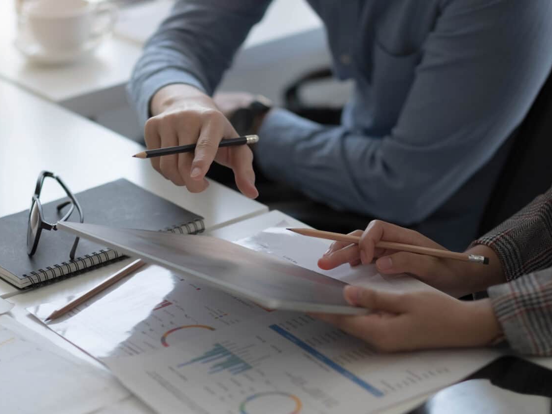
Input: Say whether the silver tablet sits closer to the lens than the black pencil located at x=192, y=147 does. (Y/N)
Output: Y
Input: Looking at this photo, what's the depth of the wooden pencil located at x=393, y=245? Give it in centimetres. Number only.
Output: 99.6
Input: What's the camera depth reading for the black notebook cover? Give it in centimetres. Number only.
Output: 104.4
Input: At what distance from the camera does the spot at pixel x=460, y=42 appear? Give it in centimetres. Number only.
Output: 125.9
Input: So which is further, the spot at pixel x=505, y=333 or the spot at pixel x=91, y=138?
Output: spot at pixel x=91, y=138
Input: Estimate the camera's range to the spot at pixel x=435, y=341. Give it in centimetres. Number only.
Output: 90.7
